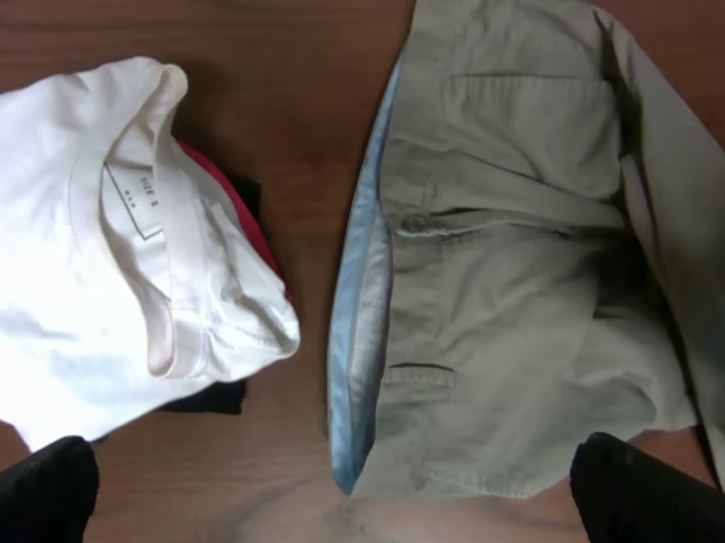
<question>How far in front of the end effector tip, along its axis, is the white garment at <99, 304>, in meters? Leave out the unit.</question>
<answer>0.172</answer>
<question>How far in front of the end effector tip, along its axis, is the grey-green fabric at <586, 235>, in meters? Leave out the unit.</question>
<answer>0.316</answer>
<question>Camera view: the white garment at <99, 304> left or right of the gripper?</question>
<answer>left</answer>
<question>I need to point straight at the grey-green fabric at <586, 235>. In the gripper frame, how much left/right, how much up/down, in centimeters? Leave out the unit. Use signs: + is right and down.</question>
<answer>(+20.3, +7.5)</answer>
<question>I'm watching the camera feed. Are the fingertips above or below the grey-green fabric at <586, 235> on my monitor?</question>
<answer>below</answer>
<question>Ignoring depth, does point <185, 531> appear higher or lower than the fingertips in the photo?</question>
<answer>lower</answer>
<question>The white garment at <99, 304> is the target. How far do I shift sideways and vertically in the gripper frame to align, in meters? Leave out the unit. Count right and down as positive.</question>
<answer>(-0.129, +0.061)</answer>
